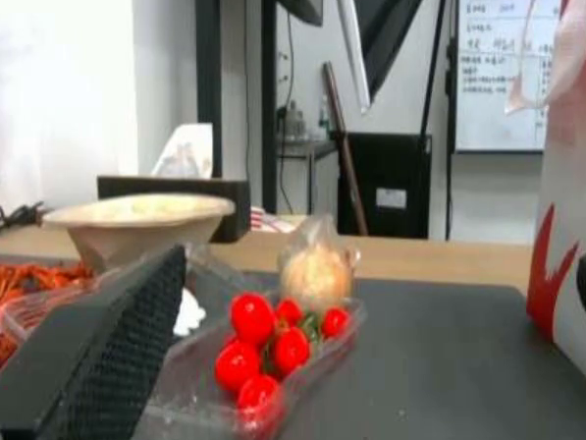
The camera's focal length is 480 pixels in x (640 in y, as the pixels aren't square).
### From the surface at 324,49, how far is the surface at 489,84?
Approx. 90 centimeters

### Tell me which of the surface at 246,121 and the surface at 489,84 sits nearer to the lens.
The surface at 246,121

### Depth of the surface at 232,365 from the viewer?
Approx. 36 centimeters

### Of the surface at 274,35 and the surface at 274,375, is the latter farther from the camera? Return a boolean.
False

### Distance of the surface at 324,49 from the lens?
Approx. 267 centimeters

